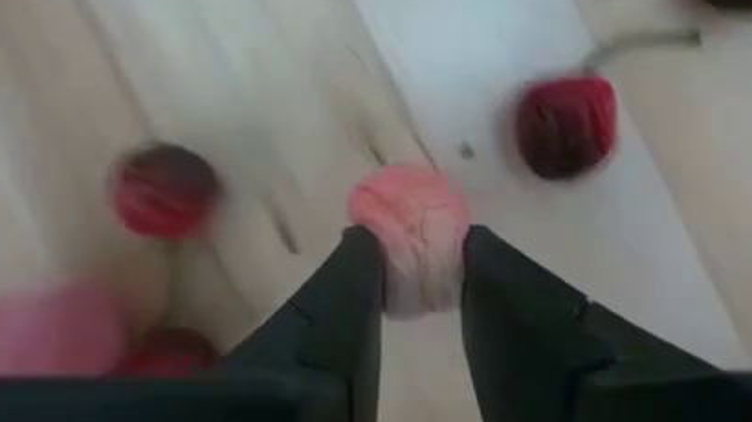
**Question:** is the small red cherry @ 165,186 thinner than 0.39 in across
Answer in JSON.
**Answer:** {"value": false}

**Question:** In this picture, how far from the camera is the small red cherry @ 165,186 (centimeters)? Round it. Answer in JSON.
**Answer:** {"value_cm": 12}

